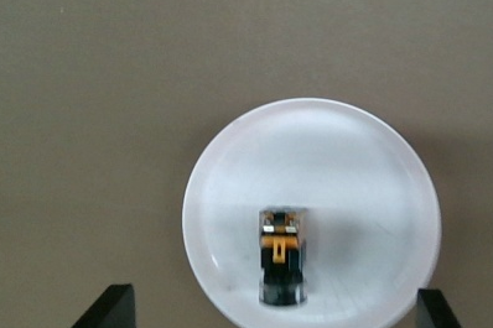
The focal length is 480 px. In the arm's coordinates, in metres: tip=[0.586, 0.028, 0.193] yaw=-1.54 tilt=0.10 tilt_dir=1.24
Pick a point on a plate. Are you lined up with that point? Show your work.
Plate: pixel (323, 157)
Spot straight below the gripper: (320, 185)
Error right in the image ≈ 0.003 m
Error up in the image ≈ 0.021 m
Image right, in the arm's axes = (cos(yaw), sin(yaw)) = (cos(-1.54), sin(-1.54)) = (0.031, -1.000)
Image up, in the arm's axes = (-sin(yaw), cos(yaw)) = (1.000, 0.031)
Move = error right × image right + error up × image up = 0.003 × (0.031, -1.000) + 0.021 × (1.000, 0.031) = (0.021, -0.002) m
Target = tip + move = (0.586, 0.028) + (0.021, -0.002) = (0.607, 0.026) m
Distance to move = √(0.021² + (-0.002)²) = 0.021 m
Lined up (within 0.02 m)? 0.021 ≥ 0.02, so no
